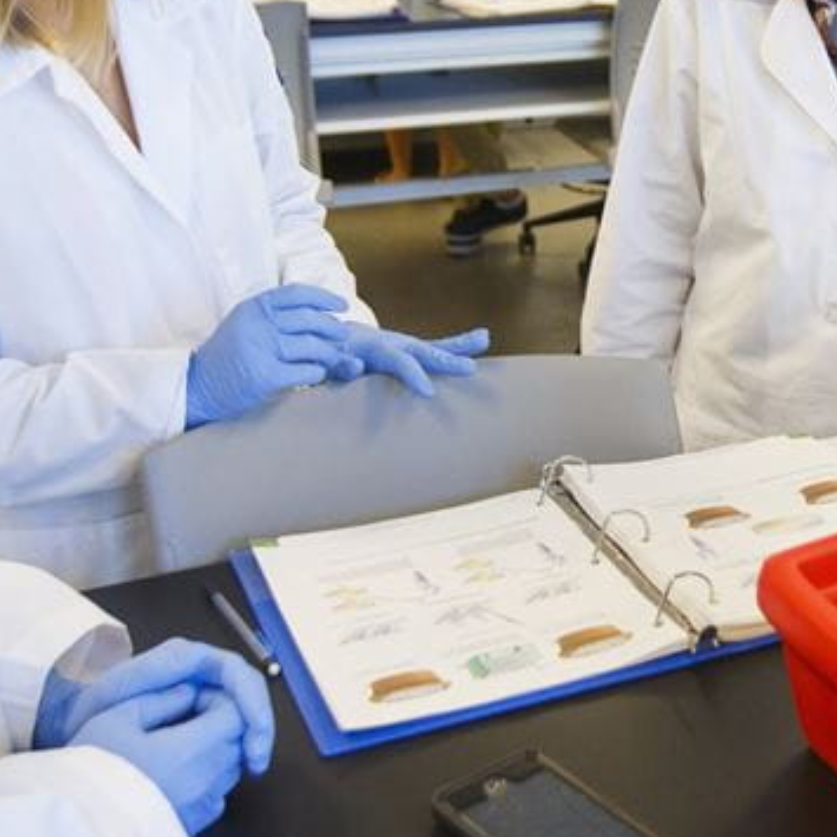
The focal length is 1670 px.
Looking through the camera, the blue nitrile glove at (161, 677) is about 892 mm away.
